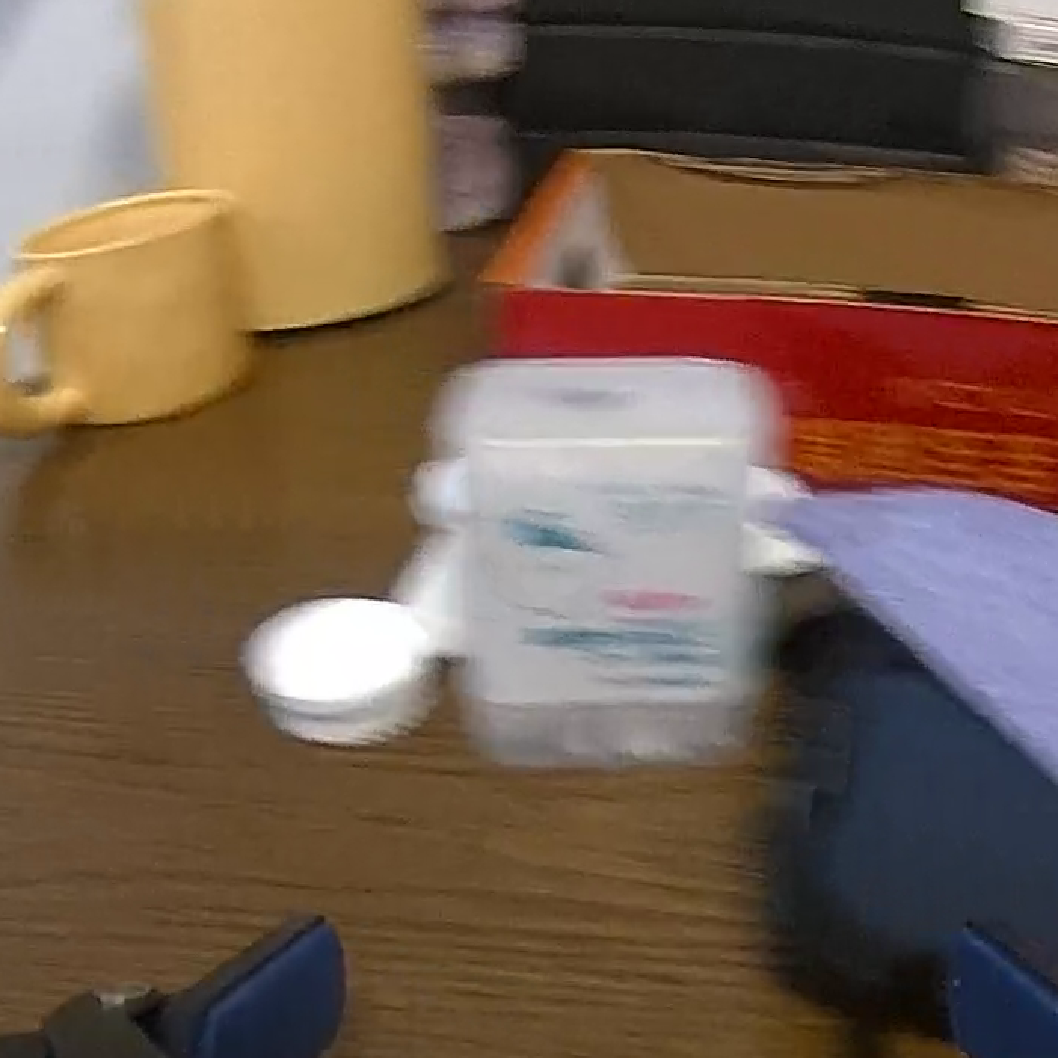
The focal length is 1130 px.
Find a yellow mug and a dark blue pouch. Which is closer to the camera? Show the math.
Yellow mug: at (121, 304), depth ≈ 37.8 cm
Dark blue pouch: at (938, 848), depth ≈ 18.6 cm
Depths: 18.6 < 37.8
Closer: dark blue pouch
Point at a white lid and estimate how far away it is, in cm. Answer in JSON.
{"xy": [341, 666], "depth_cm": 25.3}
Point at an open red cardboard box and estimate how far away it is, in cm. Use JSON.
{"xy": [951, 364], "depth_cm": 31.1}
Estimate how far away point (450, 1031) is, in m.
0.194
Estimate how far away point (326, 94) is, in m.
0.428
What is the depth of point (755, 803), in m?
0.241
